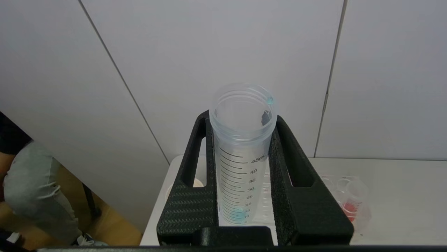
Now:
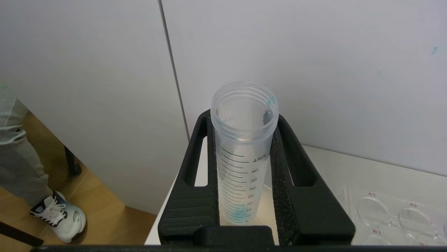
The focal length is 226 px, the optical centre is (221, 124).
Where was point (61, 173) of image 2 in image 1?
[86, 217]
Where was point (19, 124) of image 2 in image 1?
[55, 180]
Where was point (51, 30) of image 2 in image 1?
[82, 121]
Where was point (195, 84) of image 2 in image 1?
[163, 136]
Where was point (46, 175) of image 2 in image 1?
[77, 219]
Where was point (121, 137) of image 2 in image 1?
[129, 174]
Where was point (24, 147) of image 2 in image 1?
[61, 197]
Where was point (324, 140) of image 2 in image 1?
hidden
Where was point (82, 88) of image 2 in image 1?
[100, 148]
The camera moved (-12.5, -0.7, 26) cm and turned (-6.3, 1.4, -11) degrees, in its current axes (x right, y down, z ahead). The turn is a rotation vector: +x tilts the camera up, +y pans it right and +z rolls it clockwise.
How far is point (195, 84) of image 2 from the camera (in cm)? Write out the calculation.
Match in image 1: (163, 136)
Lens distortion: small
With the camera's turn undone = (163, 136) rotated by (6.3, -1.4, 11) degrees = (158, 99)
Shift in x = 158 − 195 = -37 px
Pixels from centre = 158 − 221 = -63 px
Depth = (focal length × move right − pixels from centre × move ahead) ÷ shift = (226 × (-12.5) − (-63) × 26) ÷ (-37) = (-2825 − (-1638)) ÷ (-37) = -1187 ÷ (-37) = 32.1 cm
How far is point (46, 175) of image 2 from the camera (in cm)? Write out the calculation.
Match in image 1: (77, 219)
Lens distortion: small
With the camera's turn undone = (77, 219) rotated by (6.3, -1.4, 11) degrees = (61, 164)
Shift in x = 61 − 46 = 15 px
Pixels from centre = 61 − 221 = -160 px
Depth = (focal length × move right − pixels from centre × move ahead) ÷ shift = (226 × (-12.5) − (-160) × 26) ÷ 15 = (-2825 − (-4160)) ÷ 15 = 1335 ÷ 15 = 89.0 cm
